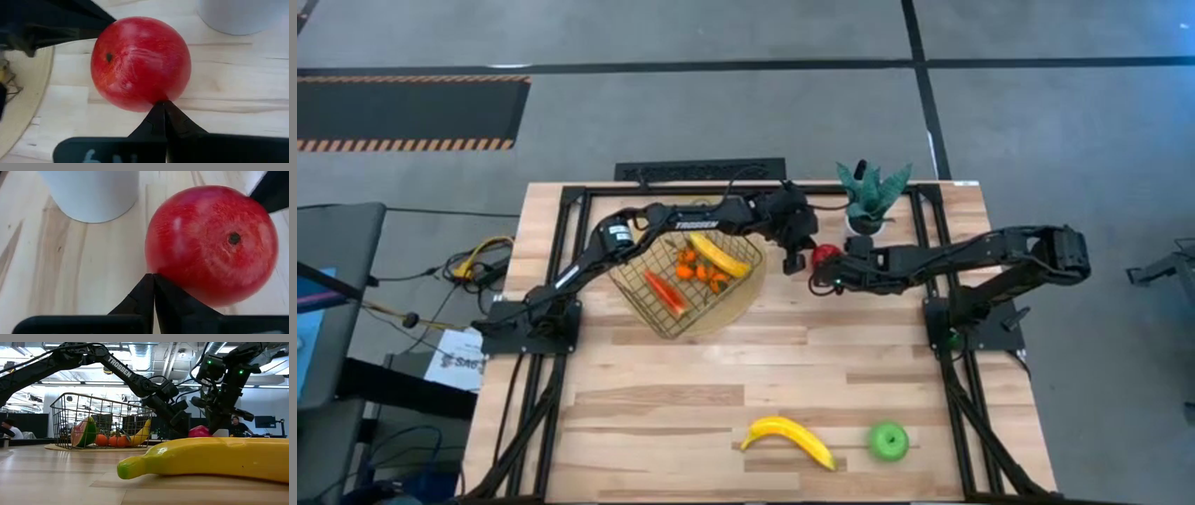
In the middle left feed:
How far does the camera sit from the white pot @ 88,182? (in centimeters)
13.0cm

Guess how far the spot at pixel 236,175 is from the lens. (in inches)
8.8in

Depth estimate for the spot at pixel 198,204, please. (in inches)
3.7in

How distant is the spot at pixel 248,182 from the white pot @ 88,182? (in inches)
7.7in

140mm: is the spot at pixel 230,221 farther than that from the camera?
no

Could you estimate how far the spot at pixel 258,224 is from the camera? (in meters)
0.090m

